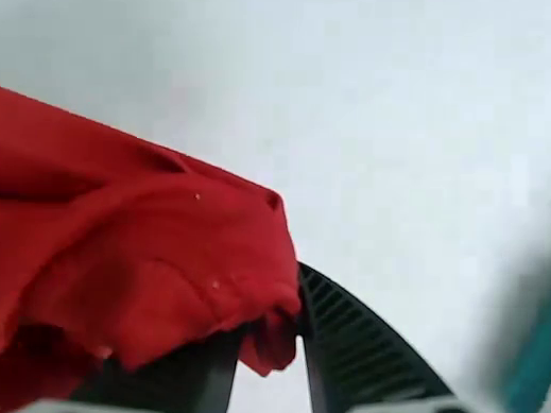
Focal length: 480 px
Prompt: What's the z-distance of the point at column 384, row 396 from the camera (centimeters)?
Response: 8.5 cm

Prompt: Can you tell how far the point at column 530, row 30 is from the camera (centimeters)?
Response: 26.7 cm

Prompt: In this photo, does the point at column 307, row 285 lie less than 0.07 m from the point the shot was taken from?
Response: no

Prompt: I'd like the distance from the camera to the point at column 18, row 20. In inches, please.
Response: 10.1 in

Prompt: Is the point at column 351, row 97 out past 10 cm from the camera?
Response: yes

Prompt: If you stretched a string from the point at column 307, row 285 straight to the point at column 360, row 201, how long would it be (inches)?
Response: 5.3 in

